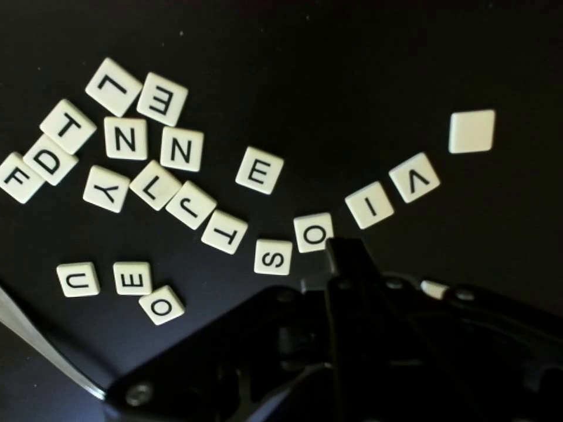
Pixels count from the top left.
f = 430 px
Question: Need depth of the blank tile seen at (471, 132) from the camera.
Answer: From the viewpoint of this photo, the blank tile seen at (471, 132) is 204 mm away.

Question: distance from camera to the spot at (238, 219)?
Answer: The spot at (238, 219) sits 219 mm from the camera.

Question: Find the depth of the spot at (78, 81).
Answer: The distance between the lens and the spot at (78, 81) is 191 mm.

